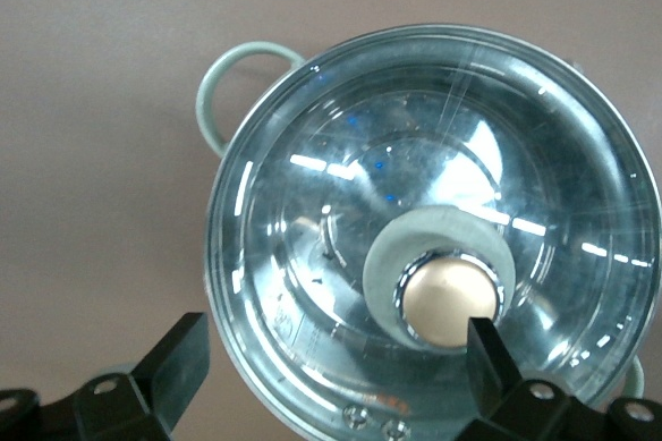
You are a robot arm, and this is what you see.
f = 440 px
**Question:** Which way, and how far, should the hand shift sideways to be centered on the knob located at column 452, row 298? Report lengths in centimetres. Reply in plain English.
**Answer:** Relative to the jaws, the side-to-side position of the knob located at column 452, row 298 is 4.4 cm right.

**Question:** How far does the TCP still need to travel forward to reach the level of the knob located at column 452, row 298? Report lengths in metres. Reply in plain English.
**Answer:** Moving straight along its axis, the tool tip reaches the level of the knob located at column 452, row 298 after 0.007 m.

